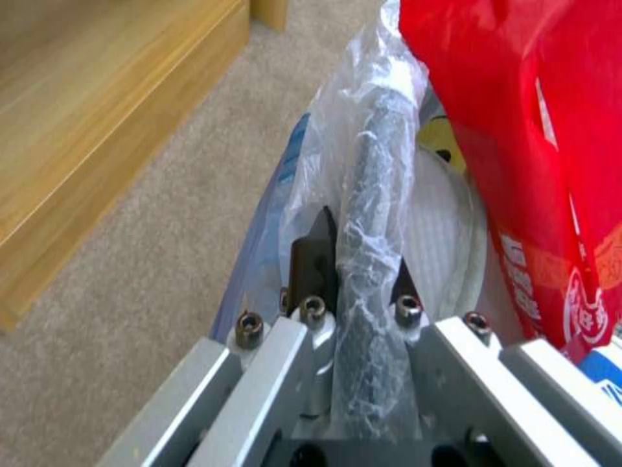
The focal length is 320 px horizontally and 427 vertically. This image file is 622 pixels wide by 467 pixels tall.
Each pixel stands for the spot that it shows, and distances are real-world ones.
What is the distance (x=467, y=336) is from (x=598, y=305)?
0.097m

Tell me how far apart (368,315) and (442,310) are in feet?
0.181

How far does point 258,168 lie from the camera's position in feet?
1.944

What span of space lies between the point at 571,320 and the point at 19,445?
504mm

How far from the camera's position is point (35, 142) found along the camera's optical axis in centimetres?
40.5

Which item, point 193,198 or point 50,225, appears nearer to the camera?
point 50,225

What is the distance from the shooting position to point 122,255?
0.466 metres

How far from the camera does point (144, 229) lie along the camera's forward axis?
492 mm

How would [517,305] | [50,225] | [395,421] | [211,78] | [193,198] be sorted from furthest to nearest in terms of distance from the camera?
1. [211,78]
2. [193,198]
3. [50,225]
4. [517,305]
5. [395,421]

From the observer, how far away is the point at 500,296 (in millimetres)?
148

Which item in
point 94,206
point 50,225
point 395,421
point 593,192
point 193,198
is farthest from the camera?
point 193,198

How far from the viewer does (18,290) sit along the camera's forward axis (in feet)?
1.250

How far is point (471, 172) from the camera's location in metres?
0.125

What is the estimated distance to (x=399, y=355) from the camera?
86 millimetres

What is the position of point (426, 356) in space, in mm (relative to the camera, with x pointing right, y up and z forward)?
(31, -24, 83)

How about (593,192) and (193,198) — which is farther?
(193,198)

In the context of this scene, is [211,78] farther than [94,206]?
Yes

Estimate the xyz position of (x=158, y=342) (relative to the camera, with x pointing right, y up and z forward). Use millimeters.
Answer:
(-204, -110, 427)

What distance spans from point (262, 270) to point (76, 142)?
424 mm

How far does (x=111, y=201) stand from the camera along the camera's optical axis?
0.485 meters

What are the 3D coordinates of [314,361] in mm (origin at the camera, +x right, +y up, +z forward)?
(1, -26, 87)

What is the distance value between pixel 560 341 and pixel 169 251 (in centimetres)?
47.7
